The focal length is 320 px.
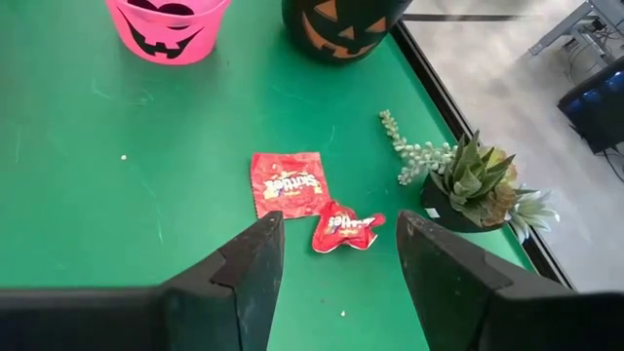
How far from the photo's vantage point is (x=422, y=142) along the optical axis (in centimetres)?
45.1

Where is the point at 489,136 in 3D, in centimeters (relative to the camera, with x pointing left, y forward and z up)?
(-112.1, 196.4, 23.4)

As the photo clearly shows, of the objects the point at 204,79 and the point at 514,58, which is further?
the point at 514,58

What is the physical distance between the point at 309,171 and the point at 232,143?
0.091m

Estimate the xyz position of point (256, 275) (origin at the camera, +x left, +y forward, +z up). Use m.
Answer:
(0.012, 0.071, -0.023)

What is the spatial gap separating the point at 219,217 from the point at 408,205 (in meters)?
0.225

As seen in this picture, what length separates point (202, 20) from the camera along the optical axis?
32.0 cm

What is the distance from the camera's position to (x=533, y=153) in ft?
6.680

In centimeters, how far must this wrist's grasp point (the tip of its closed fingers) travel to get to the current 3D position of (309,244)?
22.4

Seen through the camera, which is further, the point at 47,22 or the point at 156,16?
the point at 47,22

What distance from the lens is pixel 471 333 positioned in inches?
2.62

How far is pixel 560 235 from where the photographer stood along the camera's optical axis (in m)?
1.761

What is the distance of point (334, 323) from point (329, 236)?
0.266ft

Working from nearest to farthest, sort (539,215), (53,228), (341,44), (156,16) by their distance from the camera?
1. (53,228)
2. (156,16)
3. (539,215)
4. (341,44)

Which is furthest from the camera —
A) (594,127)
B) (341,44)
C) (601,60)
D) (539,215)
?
(601,60)

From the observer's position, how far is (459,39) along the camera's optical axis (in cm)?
239.8

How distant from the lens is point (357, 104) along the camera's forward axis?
44.2 centimetres

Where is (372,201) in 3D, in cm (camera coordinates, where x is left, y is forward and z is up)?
(-7.4, 37.7, -3.3)

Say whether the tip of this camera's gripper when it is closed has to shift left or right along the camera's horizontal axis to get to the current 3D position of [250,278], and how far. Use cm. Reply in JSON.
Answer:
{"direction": "left", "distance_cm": 2.3}

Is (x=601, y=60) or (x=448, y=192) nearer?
(x=448, y=192)

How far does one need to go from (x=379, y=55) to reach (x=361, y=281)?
1.184 ft

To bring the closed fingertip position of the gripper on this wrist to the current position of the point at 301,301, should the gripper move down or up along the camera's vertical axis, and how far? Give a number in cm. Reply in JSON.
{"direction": "down", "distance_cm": 10.3}

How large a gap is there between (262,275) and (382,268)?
0.291 m

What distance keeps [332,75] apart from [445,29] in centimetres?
238.1

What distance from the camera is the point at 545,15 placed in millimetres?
3169

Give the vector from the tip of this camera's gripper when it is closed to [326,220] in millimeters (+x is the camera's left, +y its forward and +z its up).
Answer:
(-5, 219, -31)

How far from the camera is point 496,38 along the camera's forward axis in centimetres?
261.4
